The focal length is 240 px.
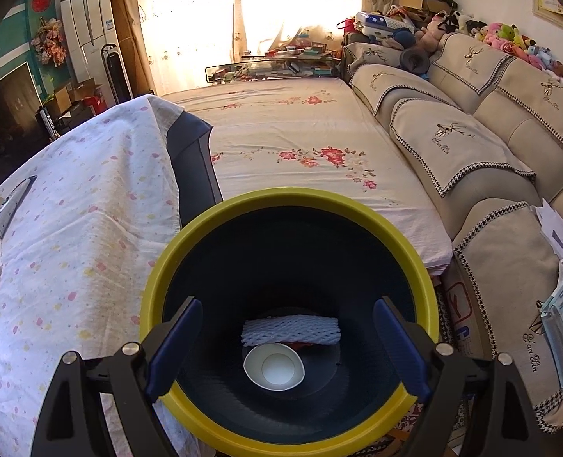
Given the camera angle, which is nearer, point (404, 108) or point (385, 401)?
point (385, 401)

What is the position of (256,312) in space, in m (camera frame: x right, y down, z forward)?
(-0.034, 0.112, 0.306)

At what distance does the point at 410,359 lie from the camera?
68 millimetres

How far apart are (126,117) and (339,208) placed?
1.053ft

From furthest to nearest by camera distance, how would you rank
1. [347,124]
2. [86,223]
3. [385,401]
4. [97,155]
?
[347,124]
[97,155]
[86,223]
[385,401]

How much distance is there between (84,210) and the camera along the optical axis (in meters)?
0.17

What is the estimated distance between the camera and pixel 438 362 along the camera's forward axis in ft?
0.19

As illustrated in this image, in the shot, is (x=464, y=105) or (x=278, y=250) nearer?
(x=278, y=250)

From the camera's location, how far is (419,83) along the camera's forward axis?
1105 millimetres

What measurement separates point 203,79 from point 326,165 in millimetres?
2020

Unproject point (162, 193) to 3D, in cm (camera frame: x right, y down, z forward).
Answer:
(-14.4, -4.3, 26.2)

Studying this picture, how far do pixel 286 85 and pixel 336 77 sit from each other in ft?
1.81

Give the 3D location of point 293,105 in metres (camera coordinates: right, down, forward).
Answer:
(0.077, -0.827, 1.453)

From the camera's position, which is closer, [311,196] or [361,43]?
[311,196]

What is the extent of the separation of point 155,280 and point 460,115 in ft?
4.14

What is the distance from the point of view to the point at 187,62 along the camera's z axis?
195.0cm

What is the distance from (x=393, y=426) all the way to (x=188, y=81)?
286.2cm

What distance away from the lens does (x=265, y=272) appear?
0.27m

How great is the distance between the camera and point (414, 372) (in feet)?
0.21

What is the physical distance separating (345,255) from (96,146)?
0.35m

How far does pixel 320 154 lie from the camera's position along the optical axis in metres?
1.07

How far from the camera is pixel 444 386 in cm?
4.7

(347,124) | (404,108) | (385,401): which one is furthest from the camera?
(347,124)
